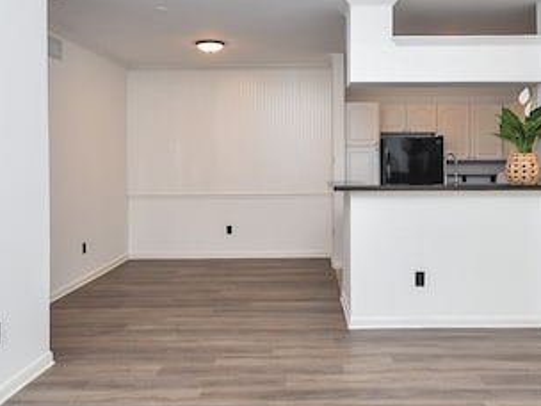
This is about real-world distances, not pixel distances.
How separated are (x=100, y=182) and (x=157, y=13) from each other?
2.48 meters

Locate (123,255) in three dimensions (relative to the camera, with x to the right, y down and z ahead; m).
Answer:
(-1.81, 0.63, 6.93)

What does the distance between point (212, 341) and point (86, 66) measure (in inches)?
134

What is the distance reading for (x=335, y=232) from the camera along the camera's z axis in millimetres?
6232

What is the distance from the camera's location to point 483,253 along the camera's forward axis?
3865 mm

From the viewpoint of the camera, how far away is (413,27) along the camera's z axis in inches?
185

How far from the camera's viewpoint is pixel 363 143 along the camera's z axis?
6.37 metres

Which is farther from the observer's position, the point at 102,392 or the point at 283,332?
the point at 283,332

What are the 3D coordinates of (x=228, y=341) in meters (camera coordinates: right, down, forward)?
(-0.27, 0.94, 3.81)

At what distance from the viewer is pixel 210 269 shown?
20.7 feet

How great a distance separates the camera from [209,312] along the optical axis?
14.9ft

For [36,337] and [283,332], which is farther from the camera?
[283,332]

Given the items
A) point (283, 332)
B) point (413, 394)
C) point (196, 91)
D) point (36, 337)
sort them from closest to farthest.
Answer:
1. point (413, 394)
2. point (36, 337)
3. point (283, 332)
4. point (196, 91)

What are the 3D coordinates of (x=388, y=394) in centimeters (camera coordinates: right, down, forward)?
(64, 101, 285)

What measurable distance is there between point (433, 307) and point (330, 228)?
2.94 metres

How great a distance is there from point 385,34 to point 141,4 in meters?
1.88

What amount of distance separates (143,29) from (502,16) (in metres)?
3.22

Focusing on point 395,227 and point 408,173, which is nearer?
point 395,227

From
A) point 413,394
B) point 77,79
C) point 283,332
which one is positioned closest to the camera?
point 413,394

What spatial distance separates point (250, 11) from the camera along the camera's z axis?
4.12m

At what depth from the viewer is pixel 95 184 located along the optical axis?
597 cm

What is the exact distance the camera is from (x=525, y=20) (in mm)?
4275

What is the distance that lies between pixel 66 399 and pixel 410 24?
12.7ft
